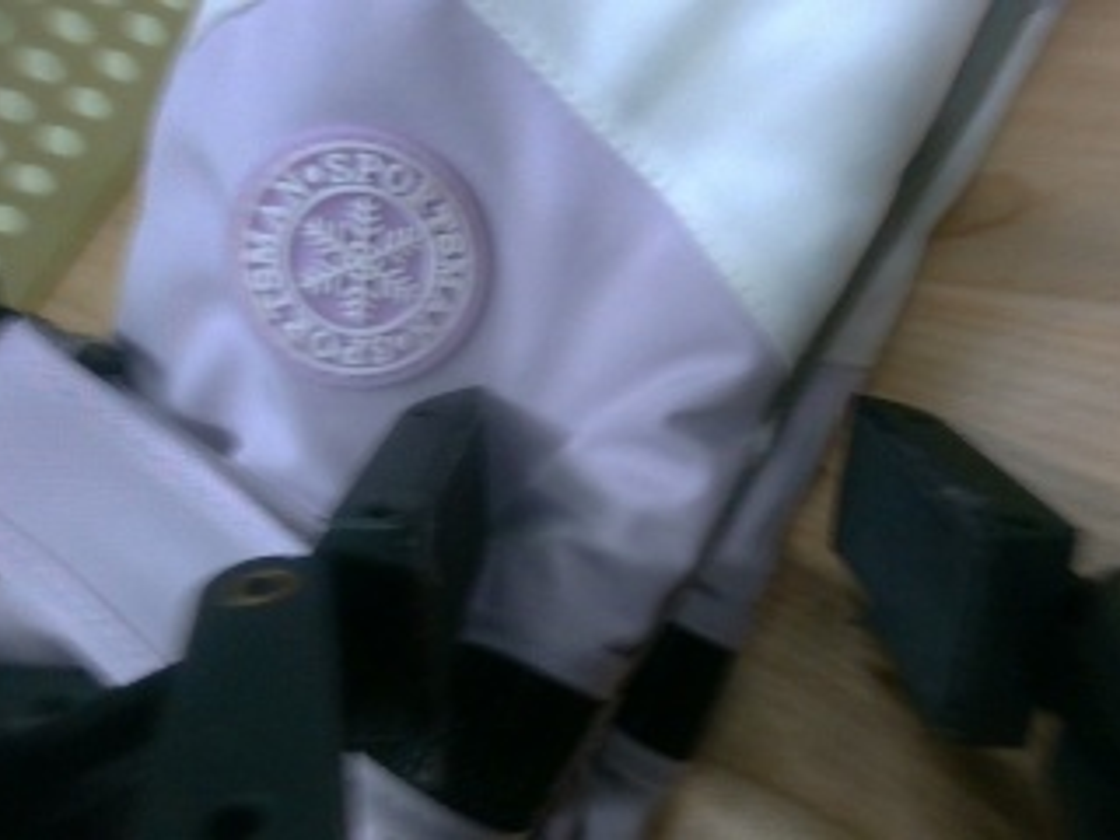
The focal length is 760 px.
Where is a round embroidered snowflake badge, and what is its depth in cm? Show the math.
Position in the image: (358, 218)
Opposite edges: (362, 131), (362, 383)
Size in the image = 383 - 131 = 252 px
Actual size ~ 3.3 cm
Distance = focal length * actual size / size in the image = 760 * 3.3 / 252 = 10.0 cm
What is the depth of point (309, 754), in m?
0.05
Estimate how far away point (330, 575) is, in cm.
7.1
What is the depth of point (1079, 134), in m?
0.12
